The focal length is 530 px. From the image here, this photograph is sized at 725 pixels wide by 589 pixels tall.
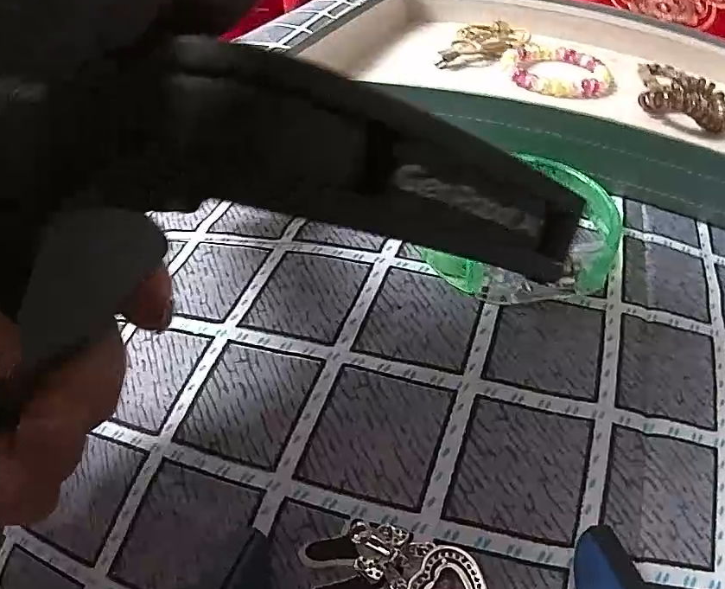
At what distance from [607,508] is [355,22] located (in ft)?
0.997

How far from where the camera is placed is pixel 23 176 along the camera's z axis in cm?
5.0

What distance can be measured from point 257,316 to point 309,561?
3.24 inches

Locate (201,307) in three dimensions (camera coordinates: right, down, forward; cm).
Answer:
(-5.5, 0.3, 17.7)

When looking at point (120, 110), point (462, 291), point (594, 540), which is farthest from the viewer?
point (462, 291)

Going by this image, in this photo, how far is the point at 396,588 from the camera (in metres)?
0.106

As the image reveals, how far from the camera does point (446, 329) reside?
0.159 metres

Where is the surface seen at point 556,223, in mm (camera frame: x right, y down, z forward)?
(37, -15, 98)

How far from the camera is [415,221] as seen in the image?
0.281ft

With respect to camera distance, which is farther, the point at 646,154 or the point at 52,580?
the point at 646,154

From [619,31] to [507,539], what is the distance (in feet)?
1.175

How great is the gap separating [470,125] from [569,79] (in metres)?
0.120

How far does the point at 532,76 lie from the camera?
0.864 ft

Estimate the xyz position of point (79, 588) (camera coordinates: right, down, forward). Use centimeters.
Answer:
(-7.9, 7.3, 11.2)

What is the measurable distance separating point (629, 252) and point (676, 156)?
4.6cm

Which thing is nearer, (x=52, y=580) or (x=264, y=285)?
(x=52, y=580)

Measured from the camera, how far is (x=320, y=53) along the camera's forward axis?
0.906 ft

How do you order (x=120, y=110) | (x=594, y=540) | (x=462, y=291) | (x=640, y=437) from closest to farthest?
(x=120, y=110), (x=594, y=540), (x=640, y=437), (x=462, y=291)

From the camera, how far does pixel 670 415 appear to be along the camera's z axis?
0.425 feet

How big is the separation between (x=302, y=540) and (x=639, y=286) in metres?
0.136

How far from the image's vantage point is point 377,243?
0.622ft

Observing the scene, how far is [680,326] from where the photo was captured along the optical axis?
152mm

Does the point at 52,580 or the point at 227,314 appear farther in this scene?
the point at 227,314
